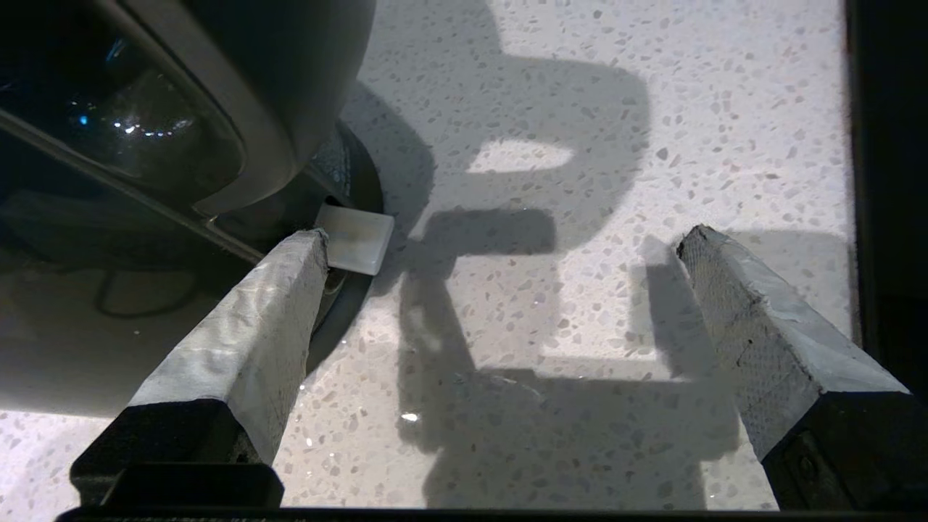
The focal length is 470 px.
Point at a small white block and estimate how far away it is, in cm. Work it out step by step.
Pixel: (359, 229)
Edge pixels: (345, 269), (357, 210)
Size in the image = sqrt((357 - 345)**2 + (269 - 210)**2) = 60 px
Real size ~ 1.9 cm
Depth = focal length * real size / size in the image = 470 * 1.9 / 60 = 14.9 cm
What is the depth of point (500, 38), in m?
0.20
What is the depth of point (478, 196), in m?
0.18
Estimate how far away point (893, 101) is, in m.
0.15
